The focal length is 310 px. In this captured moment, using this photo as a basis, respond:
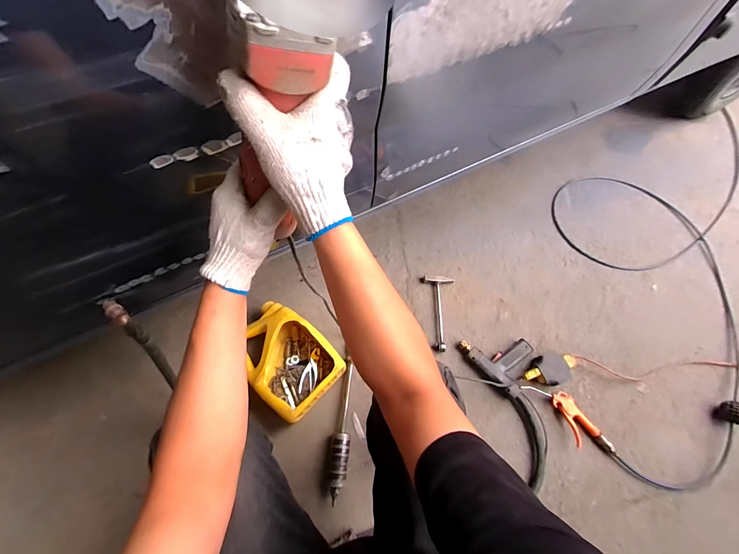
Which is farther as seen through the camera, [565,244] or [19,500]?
[565,244]

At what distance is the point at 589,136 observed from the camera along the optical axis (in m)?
1.305

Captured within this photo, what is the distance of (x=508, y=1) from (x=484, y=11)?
32mm

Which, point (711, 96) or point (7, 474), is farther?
point (711, 96)

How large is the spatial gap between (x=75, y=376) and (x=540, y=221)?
1506mm

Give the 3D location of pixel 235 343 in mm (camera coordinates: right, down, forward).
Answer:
(-146, 72, 339)

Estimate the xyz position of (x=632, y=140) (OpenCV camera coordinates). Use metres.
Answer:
(1.146, -0.593, 1.355)

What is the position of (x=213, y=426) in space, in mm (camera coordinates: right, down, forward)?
(-157, 151, 314)

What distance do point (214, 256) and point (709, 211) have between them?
173.7cm

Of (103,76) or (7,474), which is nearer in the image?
(103,76)

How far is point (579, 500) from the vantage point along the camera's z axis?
77.9cm

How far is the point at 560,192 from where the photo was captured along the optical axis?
1.218 meters

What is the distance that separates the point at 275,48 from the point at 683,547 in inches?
47.09

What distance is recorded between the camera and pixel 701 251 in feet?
3.620

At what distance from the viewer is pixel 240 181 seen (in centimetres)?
31.5

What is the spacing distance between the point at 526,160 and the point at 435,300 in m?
0.735

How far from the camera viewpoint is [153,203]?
405 millimetres

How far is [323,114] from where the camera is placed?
0.790 feet

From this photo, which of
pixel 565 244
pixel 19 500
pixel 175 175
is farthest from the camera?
pixel 565 244

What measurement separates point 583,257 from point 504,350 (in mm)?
463

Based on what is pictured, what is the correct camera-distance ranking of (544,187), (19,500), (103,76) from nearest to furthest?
(103,76) < (19,500) < (544,187)

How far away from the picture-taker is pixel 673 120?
1.388 meters

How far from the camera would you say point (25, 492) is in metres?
0.755
